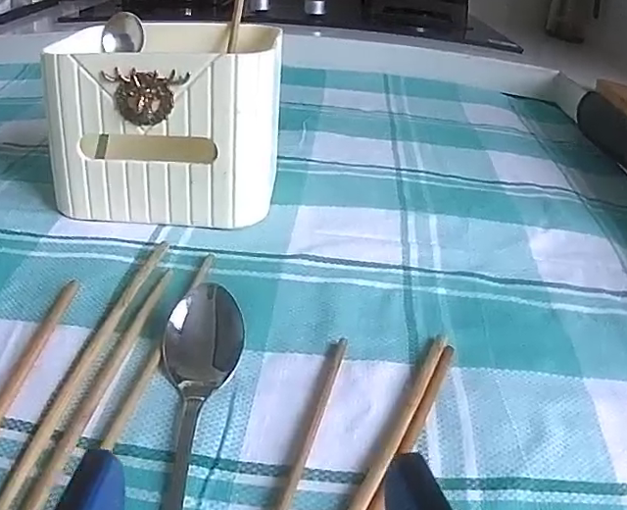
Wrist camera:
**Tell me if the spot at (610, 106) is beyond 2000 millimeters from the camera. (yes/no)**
No

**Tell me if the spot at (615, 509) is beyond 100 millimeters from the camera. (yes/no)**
Yes

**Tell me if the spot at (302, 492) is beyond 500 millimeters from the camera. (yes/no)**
No

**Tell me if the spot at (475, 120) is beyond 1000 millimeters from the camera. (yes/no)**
No

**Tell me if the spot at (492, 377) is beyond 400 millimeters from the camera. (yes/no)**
No

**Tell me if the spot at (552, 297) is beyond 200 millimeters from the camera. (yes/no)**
Yes

